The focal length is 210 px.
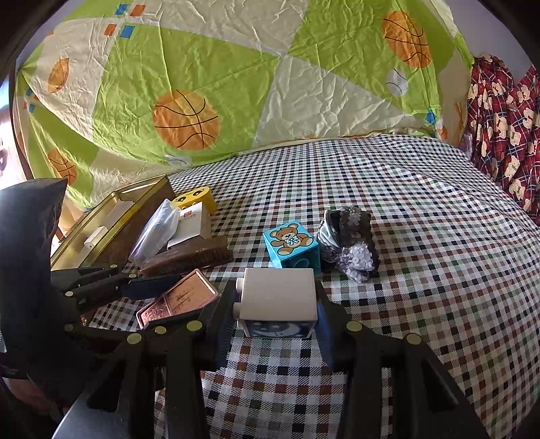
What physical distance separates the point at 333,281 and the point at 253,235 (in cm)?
10.2

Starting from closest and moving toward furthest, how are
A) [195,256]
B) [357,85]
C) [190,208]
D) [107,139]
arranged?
[195,256], [190,208], [357,85], [107,139]

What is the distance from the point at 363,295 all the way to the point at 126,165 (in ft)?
2.045

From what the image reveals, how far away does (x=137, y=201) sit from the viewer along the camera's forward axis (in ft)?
0.850

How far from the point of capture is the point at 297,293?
0.101 m

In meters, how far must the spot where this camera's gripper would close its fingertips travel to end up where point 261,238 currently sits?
0.092

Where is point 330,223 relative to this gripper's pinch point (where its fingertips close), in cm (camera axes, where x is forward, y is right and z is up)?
(2.0, 4.2, 4.3)

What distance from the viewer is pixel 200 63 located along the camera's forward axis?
0.303 m

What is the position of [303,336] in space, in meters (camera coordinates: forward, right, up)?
(0.106, 0.017, -0.059)

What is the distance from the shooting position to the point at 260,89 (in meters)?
0.348

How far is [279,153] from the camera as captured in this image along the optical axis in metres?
0.424

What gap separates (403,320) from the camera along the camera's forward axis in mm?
112

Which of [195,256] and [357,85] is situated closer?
[195,256]

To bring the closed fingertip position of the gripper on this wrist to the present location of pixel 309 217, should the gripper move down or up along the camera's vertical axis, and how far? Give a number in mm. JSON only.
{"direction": "up", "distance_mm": 53}

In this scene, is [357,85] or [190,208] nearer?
[190,208]

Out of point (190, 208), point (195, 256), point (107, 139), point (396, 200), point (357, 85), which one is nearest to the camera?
point (195, 256)

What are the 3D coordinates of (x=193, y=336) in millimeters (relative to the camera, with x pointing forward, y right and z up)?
(70, -31, -41)

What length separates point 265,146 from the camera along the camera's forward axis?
43.9cm

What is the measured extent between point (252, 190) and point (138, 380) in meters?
0.287

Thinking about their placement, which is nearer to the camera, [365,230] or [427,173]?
[365,230]

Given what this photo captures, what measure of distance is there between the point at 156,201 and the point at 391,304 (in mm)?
342

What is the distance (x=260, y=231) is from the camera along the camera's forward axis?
22.5 centimetres

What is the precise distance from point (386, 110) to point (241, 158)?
0.357 meters

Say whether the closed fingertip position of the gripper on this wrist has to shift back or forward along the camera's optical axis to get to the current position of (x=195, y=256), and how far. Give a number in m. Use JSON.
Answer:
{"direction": "forward", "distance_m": 0.056}

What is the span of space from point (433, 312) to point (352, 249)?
81mm

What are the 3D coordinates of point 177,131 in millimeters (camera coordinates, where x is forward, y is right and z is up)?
(394, -216, 228)

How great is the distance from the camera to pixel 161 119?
0.372 meters
